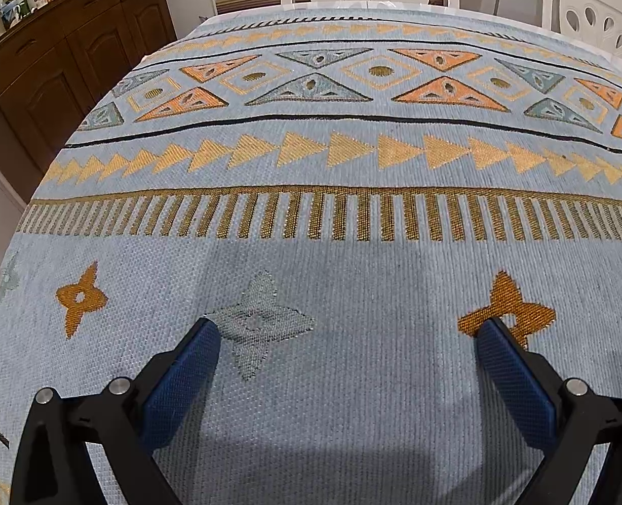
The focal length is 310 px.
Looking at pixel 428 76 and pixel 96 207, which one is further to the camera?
pixel 428 76

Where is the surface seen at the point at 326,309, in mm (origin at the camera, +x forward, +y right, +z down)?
(117, 6, 21)

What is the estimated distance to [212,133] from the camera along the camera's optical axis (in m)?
0.18

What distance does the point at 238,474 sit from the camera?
0.284ft

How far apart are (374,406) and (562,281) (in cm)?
9.9

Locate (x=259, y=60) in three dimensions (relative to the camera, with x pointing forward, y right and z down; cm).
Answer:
(23.7, -5.0, -16.7)

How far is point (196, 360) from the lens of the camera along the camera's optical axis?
0.10 m

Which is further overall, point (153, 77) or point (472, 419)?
point (153, 77)

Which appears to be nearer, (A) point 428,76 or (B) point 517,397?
(B) point 517,397

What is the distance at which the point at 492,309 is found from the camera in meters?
0.11

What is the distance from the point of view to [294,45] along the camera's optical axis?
248 mm

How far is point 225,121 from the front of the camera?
0.19m

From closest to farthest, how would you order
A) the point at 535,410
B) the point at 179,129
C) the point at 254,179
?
the point at 535,410, the point at 254,179, the point at 179,129

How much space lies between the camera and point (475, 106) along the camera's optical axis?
175 mm

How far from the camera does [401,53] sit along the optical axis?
0.715ft

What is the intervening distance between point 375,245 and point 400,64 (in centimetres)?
17.2

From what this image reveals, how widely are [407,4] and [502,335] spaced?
51.2 centimetres

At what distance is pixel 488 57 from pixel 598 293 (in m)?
0.23

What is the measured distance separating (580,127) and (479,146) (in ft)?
0.39

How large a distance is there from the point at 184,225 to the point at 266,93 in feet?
0.39

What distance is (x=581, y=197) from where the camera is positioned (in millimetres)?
128

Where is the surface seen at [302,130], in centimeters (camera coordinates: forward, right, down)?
(17.4, -0.6, -7.1)

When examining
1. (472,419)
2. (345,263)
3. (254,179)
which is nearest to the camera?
(472,419)
